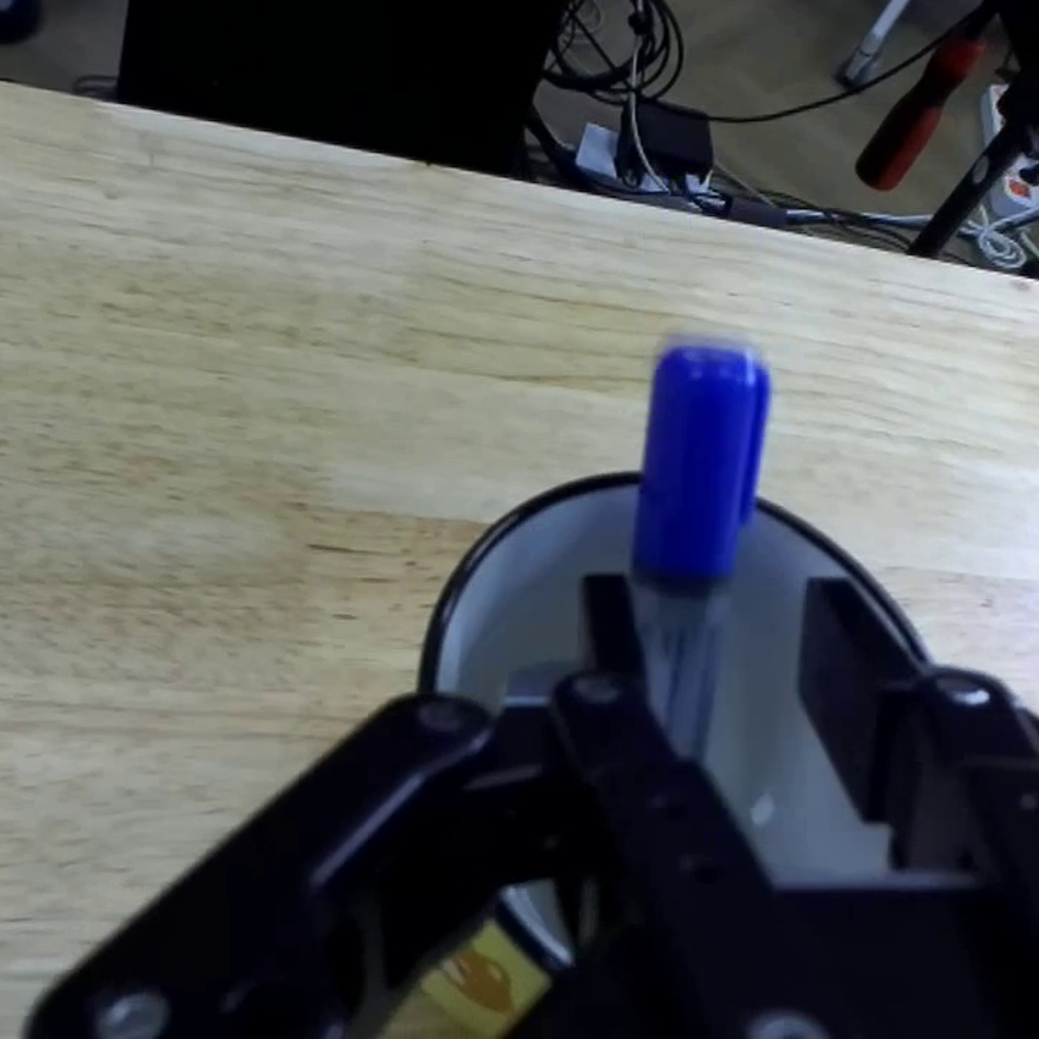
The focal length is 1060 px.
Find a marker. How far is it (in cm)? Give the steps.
Location: (706, 420)
Edge pixels: (634, 541), (735, 556)
Size in pixels = √((735 - 634)² + (556 - 541)²) = 102 px
Real size ≈ 1.8 cm
Depth = focal length · real size / size in pixels = 1060 · 1.8 / 102 = 18.7 cm
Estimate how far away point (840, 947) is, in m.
0.087
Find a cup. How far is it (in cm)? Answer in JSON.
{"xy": [507, 611], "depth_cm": 17.6}
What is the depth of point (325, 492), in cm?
27.3
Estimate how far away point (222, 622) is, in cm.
24.7
